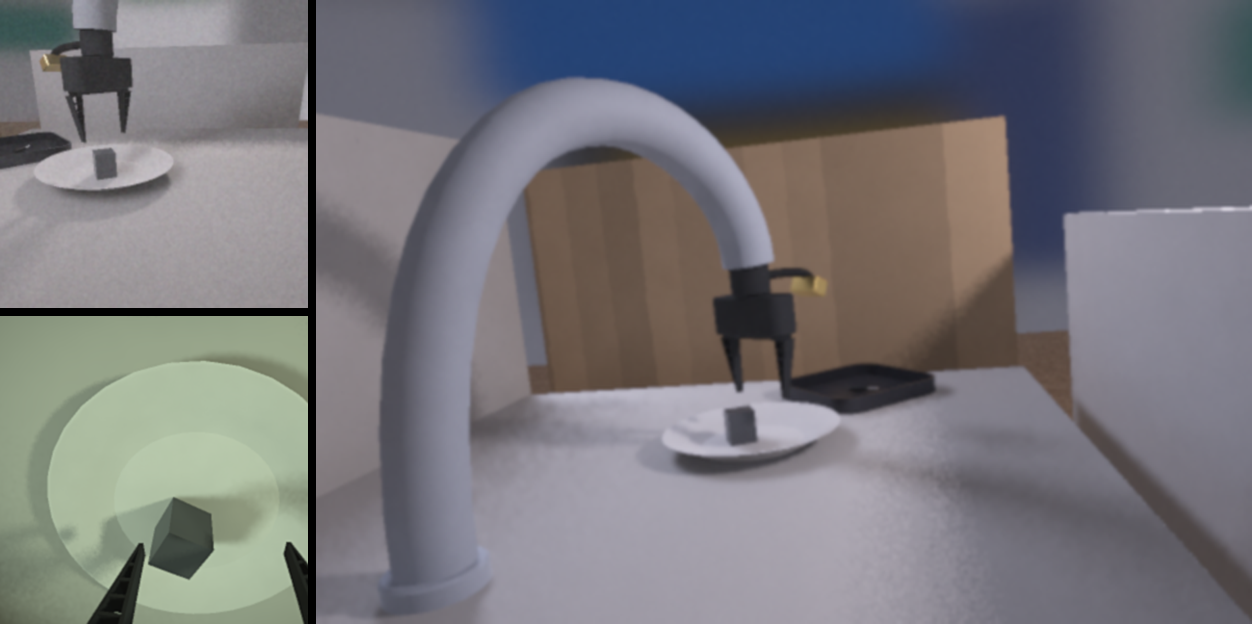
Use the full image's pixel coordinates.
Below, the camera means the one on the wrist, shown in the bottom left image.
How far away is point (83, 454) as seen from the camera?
19.6 cm

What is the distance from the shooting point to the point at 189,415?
0.588 ft

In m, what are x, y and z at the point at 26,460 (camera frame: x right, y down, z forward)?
(-0.115, -0.008, 0.227)

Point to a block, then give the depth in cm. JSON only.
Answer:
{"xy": [182, 540], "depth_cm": 17.9}

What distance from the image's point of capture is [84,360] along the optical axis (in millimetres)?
181

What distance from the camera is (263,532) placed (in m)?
0.221

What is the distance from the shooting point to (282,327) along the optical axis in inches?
5.86

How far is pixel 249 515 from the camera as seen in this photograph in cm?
21.5

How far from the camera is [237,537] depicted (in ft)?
0.746

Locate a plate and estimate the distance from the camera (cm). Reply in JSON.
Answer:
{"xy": [205, 463], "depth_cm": 19.9}

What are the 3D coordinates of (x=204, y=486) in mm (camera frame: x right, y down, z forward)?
(39, 13, 208)

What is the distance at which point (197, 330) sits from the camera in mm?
160
